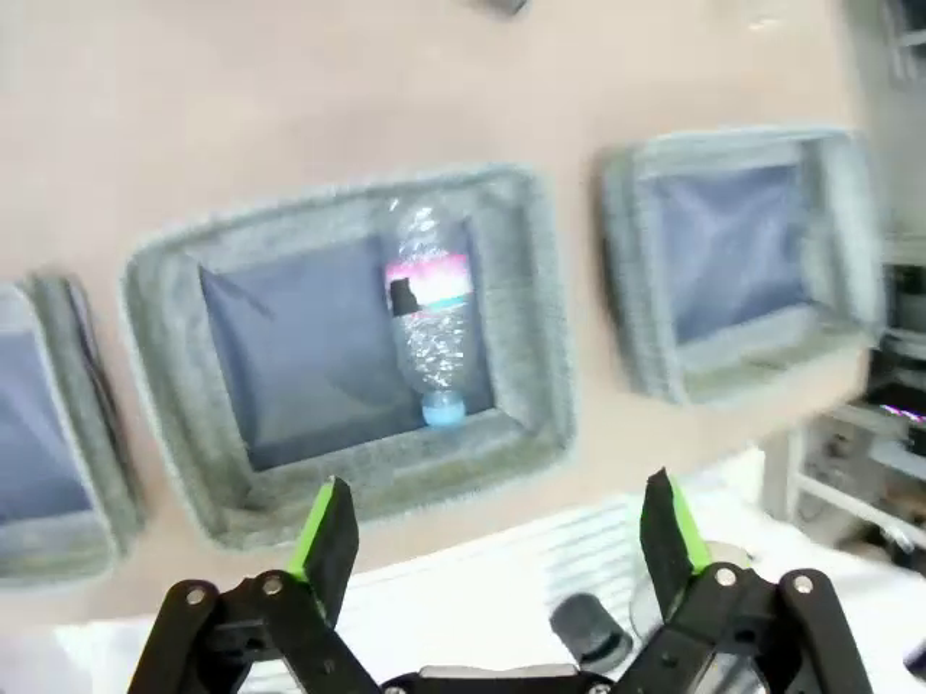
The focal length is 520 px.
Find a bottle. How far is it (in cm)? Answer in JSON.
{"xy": [428, 278], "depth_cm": 34.7}
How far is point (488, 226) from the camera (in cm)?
38.8
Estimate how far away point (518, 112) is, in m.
0.388
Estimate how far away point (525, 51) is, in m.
0.377
